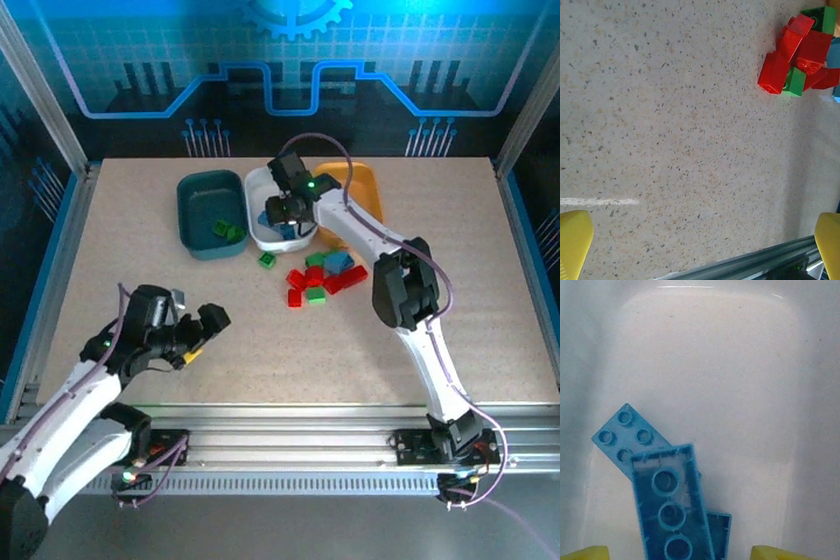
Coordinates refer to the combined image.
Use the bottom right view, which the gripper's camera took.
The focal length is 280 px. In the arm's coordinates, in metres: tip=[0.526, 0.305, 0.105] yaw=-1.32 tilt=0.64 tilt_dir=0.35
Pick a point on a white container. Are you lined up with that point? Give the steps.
White container: at (731, 388)
Where the gripper would land, going straight down: (684, 543)
Error right in the picture: about 0.030 m
Error up in the picture: about 0.094 m
Picture right, in the arm's axes = (cos(yaw), sin(yaw)) = (cos(-1.32), sin(-1.32)) = (0.248, -0.969)
Picture up, in the arm's axes = (-sin(yaw), cos(yaw)) = (0.969, 0.248)
Move = error right * picture right + error up * picture up = 0.030 * (0.248, -0.969) + 0.094 * (0.969, 0.248) = (0.099, -0.006) m
Target = tip + move = (0.526, 0.305) + (0.099, -0.006) = (0.625, 0.299) m
Distance to move = sqrt(0.099^2 + (-0.006)^2) = 0.099 m
Lined up (within 0.02 m)? 0.099 >= 0.02, so no
